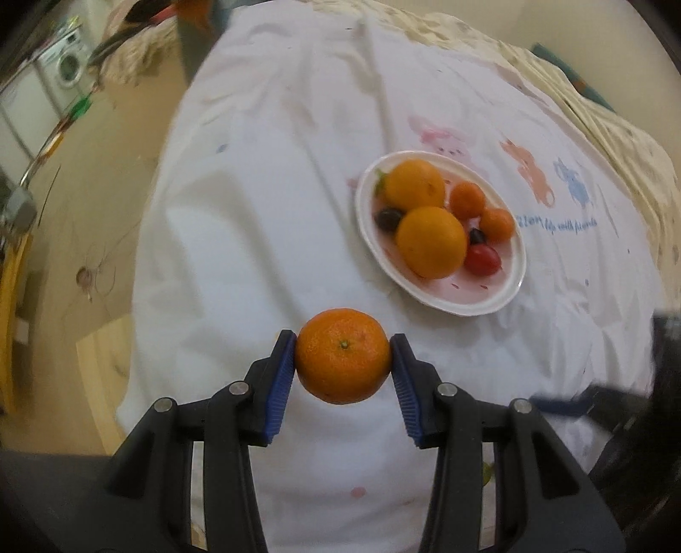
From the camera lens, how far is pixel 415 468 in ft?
0.51

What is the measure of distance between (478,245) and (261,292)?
20.7 cm

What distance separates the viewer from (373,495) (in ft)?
0.45

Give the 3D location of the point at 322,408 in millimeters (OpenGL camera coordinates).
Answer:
(-14, -95, -166)

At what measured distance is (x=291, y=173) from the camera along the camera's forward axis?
23.7 centimetres

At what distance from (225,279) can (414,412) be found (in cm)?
15.8

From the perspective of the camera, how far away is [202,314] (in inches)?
6.48

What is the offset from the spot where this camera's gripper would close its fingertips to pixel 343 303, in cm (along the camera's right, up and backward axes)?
(0.1, 1.2, -7.0)

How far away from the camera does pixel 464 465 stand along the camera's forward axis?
0.04m

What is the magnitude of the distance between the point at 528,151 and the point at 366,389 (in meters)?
0.51

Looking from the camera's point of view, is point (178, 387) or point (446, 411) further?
point (178, 387)

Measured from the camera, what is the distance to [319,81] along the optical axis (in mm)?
316

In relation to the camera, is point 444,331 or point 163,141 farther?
point 163,141

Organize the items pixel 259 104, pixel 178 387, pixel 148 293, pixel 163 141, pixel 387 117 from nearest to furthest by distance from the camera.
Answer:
pixel 178 387 < pixel 148 293 < pixel 259 104 < pixel 387 117 < pixel 163 141

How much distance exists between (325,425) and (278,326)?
0.260 ft

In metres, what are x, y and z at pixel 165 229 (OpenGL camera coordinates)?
(-0.156, 0.039, -0.192)

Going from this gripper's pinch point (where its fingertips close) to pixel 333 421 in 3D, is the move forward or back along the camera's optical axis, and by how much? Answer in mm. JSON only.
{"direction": "forward", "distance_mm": 33}

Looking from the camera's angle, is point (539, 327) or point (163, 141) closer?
point (539, 327)

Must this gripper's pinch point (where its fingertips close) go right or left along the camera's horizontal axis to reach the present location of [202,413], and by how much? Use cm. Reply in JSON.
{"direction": "left", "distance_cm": 4.6}

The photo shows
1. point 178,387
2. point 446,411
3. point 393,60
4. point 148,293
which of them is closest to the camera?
point 446,411

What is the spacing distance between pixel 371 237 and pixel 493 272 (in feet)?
0.44

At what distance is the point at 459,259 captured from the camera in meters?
0.20

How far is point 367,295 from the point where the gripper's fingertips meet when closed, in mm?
84

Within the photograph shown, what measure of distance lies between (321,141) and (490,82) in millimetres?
579

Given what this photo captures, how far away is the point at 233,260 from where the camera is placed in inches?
7.38

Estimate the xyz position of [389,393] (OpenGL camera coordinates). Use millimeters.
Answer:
(36, -93, -185)

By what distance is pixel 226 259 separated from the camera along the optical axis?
0.611 feet
